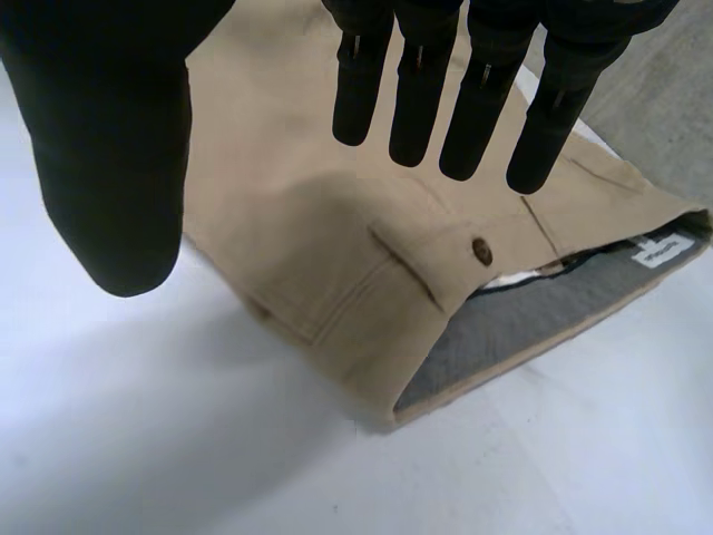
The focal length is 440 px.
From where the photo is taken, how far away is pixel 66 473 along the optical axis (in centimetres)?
14.4

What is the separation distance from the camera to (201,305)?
0.646 ft

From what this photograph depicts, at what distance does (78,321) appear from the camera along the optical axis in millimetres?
175

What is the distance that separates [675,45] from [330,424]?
0.67 metres

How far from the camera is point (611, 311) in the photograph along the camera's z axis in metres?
0.33

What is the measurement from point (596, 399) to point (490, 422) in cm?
9.2

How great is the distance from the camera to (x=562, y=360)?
10.60 inches

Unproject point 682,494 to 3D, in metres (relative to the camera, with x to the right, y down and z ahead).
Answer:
(0.185, 0.129, 0.244)

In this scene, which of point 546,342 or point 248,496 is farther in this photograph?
point 546,342

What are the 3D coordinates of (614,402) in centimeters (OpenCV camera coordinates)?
(16.1, 8.5, 26.7)

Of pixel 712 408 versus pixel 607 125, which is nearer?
pixel 712 408

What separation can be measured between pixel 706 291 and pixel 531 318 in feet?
1.04

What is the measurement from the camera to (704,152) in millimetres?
564

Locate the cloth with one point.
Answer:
(300,211)

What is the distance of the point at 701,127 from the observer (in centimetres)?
56.1

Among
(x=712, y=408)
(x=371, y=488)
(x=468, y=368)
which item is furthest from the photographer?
(x=712, y=408)

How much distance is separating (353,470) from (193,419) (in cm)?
6.6

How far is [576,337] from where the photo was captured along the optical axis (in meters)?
0.29

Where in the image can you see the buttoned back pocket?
(484, 251)
